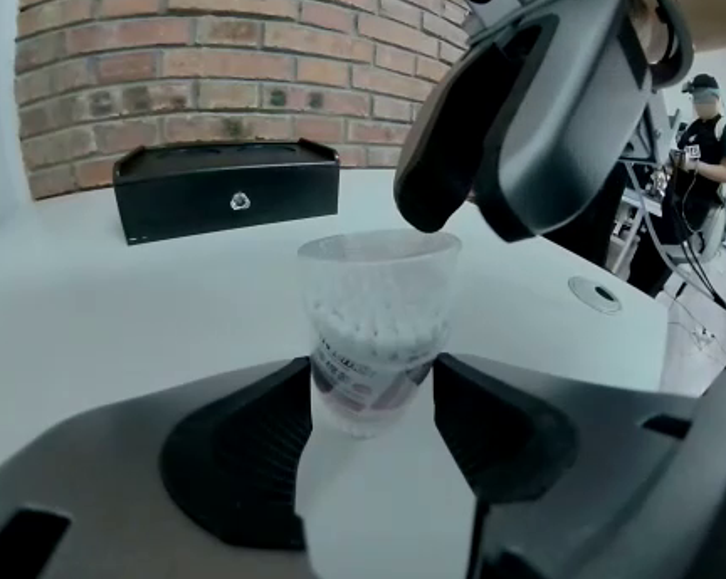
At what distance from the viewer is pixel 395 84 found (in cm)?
45.7

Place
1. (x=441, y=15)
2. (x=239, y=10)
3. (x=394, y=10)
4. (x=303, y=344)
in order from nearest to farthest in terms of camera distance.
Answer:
(x=303, y=344)
(x=239, y=10)
(x=394, y=10)
(x=441, y=15)

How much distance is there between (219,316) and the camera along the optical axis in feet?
0.53

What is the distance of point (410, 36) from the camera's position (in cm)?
39.2

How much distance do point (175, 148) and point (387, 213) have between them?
0.31 m

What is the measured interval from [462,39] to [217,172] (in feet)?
2.37

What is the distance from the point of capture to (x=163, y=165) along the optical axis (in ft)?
0.68

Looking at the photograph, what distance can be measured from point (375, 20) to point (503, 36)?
52.5 cm

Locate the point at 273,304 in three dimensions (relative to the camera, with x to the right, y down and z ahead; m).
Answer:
(-0.064, 0.012, 0.179)

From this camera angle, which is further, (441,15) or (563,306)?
(441,15)

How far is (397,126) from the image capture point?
527 millimetres

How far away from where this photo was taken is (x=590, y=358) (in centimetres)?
15.6

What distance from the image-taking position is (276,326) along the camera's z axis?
164mm

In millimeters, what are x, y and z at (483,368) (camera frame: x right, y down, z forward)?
(39, 27, 79)

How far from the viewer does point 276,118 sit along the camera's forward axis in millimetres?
397

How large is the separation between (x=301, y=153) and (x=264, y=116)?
0.639ft

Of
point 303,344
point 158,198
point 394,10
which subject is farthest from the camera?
point 394,10

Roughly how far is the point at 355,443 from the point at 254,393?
0.07m

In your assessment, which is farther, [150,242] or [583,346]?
[150,242]

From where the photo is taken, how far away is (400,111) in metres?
0.51

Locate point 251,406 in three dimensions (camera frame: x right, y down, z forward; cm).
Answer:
(-2.8, 3.1, 6.1)

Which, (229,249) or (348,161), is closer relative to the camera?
(229,249)

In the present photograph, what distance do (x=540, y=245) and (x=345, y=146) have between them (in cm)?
43.5
